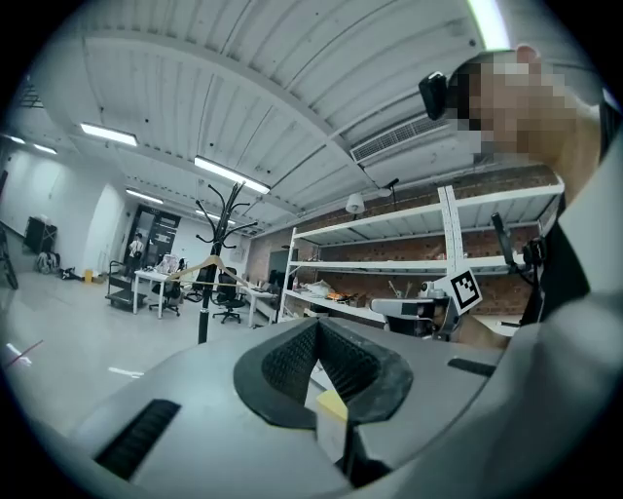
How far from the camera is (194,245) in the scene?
15.337ft

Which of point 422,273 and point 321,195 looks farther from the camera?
point 321,195

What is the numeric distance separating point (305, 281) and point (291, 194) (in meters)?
1.814

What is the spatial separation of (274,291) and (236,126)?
3104mm

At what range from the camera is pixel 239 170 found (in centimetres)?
231.8

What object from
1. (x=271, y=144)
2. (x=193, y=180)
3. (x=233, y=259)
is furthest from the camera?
(x=233, y=259)

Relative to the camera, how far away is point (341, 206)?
2.641 metres

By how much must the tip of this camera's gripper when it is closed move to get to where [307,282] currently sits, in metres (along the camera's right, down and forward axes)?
(-0.123, 0.591, 2.604)

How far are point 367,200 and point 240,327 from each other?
3379 millimetres

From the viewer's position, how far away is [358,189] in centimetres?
248.8

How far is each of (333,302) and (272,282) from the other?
201.5cm

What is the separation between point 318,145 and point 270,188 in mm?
1044

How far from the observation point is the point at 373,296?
177.2cm

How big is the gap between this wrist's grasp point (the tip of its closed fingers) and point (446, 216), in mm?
1208

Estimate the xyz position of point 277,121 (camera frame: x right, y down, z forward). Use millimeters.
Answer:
(-412, -1479, 1380)

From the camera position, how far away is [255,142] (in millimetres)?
1712

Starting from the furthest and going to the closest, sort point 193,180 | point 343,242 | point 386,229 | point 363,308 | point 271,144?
point 193,180
point 343,242
point 271,144
point 386,229
point 363,308

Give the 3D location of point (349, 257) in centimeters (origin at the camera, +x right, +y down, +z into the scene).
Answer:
(55.7, 15.0, 218.9)

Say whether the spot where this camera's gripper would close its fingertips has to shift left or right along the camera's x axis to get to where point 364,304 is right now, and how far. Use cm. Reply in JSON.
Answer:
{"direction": "right", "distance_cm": 50.5}

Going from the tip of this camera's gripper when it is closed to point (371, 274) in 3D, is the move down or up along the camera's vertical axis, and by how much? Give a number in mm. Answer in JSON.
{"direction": "down", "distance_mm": 300}

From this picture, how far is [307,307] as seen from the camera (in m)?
2.617

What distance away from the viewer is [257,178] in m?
2.543

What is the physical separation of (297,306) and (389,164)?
2798 mm

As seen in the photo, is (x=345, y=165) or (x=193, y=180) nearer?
(x=345, y=165)

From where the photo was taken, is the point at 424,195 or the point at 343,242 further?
the point at 343,242

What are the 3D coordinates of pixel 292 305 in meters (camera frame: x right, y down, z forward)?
(-0.430, 1.199, 2.922)

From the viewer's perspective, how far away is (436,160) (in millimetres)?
1156
